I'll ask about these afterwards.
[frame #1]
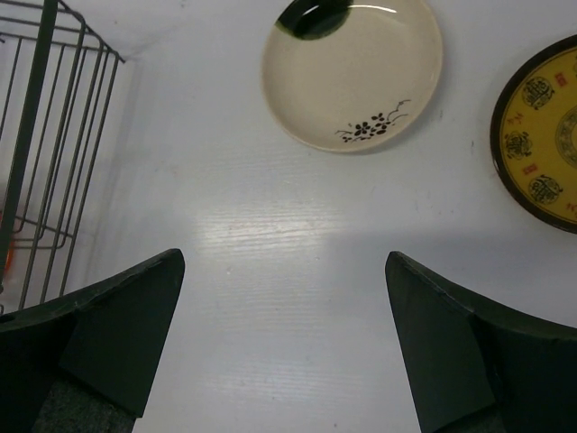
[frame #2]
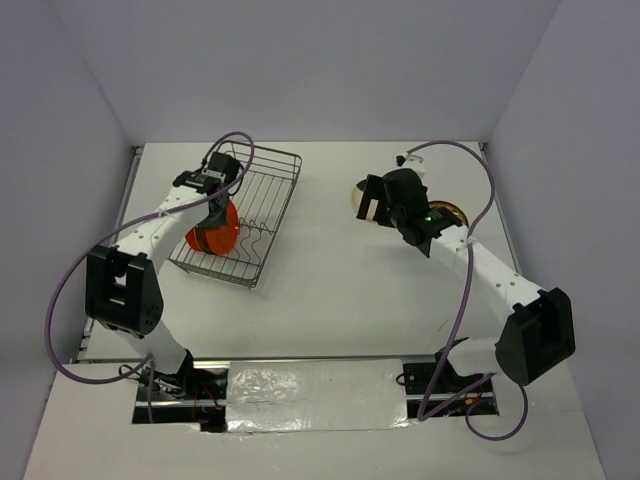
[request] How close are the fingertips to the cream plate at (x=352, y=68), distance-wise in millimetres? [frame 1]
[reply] 224
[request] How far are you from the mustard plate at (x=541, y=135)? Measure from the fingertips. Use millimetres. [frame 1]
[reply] 246
